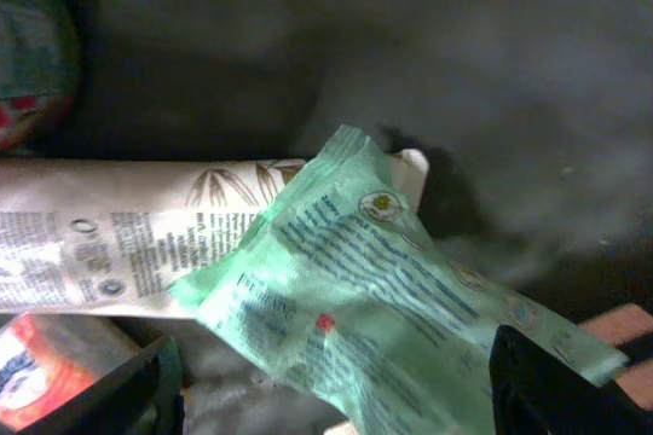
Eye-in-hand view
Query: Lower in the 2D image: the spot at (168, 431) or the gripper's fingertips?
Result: the spot at (168, 431)
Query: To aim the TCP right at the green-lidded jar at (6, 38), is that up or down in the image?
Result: up
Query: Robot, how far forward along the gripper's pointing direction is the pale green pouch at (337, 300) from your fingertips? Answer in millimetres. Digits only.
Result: 19
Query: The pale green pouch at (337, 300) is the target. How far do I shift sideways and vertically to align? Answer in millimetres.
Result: right 4, then up 2
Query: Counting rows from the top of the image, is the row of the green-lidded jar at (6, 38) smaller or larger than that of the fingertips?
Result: smaller
